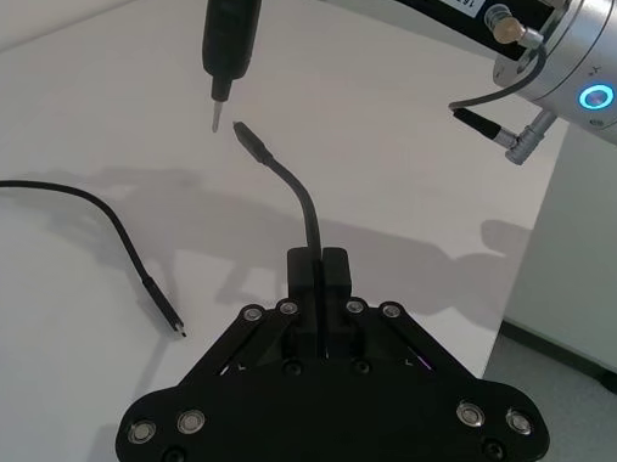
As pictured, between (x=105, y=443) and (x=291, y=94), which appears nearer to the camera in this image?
(x=105, y=443)

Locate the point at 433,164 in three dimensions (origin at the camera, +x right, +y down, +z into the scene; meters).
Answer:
(0.112, -0.060, 0.430)

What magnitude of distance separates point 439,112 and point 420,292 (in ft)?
0.820

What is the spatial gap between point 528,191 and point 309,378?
1.235 ft

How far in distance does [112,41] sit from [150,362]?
0.392 m

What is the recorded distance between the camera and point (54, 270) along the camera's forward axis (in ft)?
0.982

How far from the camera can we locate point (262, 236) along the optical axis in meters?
0.342

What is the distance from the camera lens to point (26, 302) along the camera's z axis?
281mm

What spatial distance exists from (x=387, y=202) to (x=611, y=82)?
19.9cm

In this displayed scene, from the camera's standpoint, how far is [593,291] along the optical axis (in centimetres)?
90.7

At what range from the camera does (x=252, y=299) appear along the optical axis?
0.304 m

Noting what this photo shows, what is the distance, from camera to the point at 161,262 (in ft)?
1.031

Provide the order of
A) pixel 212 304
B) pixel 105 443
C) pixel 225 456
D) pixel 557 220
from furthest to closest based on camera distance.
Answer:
pixel 557 220, pixel 212 304, pixel 105 443, pixel 225 456

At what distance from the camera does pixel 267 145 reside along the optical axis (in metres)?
0.417

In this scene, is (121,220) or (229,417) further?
(121,220)

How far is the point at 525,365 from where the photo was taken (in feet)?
3.442

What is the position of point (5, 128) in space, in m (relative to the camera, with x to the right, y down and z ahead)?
(-0.251, -0.085, 0.385)

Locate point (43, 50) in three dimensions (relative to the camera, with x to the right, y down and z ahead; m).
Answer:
(-0.275, -0.187, 0.479)

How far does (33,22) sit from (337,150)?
0.348 m

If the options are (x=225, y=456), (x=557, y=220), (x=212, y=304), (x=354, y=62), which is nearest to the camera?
(x=225, y=456)

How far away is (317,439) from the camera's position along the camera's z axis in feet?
0.311

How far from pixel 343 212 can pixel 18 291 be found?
0.738 feet

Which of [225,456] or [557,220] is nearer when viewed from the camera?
[225,456]
